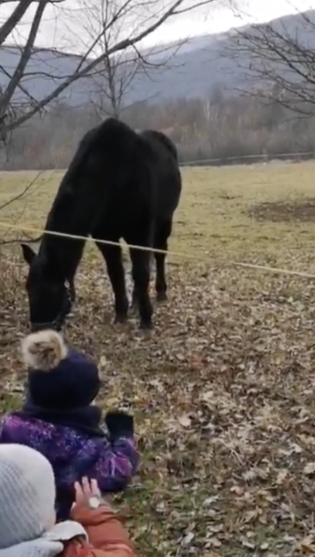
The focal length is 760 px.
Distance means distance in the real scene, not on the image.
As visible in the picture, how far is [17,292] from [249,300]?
124 centimetres

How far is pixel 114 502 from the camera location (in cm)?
303

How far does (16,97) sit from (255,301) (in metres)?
1.63

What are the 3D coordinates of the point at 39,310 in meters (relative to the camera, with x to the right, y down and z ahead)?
(-0.58, 0.16, 3.70)

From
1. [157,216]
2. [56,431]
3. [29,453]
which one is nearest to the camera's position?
[29,453]

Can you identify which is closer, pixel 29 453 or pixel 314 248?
pixel 29 453

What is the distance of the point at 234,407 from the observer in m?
3.58

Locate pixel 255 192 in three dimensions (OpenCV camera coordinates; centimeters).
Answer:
(42, -37, 327)

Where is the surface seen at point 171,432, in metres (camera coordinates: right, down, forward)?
(0.07, 0.70, 3.40)

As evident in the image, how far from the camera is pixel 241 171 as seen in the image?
9.47 ft

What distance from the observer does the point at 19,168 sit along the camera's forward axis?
137 inches

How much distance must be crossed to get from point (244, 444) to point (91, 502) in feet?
5.32

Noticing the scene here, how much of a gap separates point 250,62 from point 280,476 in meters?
1.64

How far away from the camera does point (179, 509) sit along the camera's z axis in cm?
299

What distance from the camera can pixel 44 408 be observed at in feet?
6.83

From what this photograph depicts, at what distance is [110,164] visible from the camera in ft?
12.9

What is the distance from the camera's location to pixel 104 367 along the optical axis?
3.76 meters

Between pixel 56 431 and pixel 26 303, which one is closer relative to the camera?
pixel 56 431

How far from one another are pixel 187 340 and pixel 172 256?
1260 mm

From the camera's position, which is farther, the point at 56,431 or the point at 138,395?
the point at 138,395

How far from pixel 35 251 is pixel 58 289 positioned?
255 mm

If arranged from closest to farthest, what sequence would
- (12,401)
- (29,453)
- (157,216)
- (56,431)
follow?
(29,453) < (56,431) < (12,401) < (157,216)

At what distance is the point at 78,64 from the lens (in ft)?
11.8
